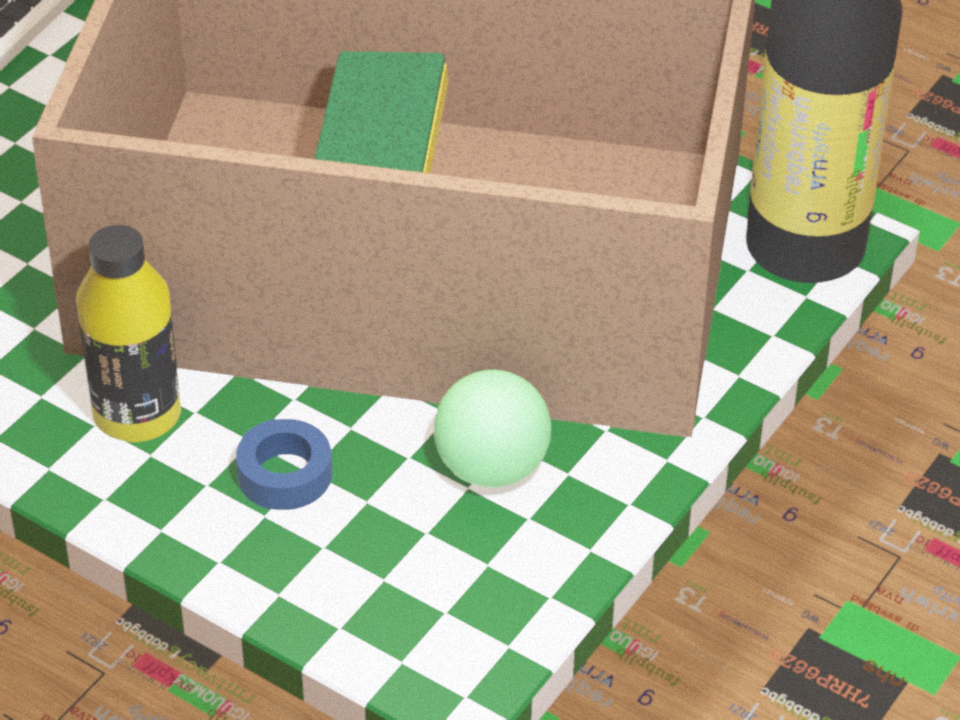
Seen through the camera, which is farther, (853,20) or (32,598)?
(32,598)

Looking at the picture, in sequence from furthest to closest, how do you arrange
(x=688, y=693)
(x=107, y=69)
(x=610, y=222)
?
(x=688, y=693) > (x=107, y=69) > (x=610, y=222)

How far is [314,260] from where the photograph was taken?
1.466m

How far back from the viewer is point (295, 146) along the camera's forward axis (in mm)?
1690

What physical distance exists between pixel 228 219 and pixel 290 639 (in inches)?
9.41

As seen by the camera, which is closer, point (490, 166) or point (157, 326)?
point (157, 326)

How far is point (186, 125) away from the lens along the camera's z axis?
5.590 ft

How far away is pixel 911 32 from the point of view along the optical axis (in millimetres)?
2941

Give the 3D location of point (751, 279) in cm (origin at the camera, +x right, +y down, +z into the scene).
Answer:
(16.9, -5.0, 160.9)

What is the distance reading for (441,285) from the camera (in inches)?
57.57

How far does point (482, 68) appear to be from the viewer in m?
1.669

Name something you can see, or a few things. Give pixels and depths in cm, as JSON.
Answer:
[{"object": "sponge", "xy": [384, 110], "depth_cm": 158.0}, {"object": "ball", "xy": [492, 428], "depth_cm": 143.8}]

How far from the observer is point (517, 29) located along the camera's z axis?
5.387 feet

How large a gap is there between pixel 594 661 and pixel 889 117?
83.0 cm

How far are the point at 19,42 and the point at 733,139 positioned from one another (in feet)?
1.688

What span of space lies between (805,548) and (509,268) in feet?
3.347

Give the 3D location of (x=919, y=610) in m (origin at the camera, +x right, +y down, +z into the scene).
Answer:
(0.398, 0.227, 2.346)

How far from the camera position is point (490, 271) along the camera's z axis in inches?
57.00
